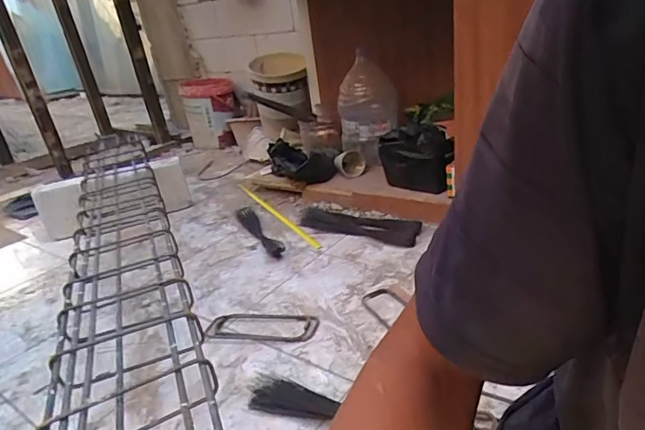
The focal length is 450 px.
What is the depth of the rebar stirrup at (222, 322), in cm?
113.4
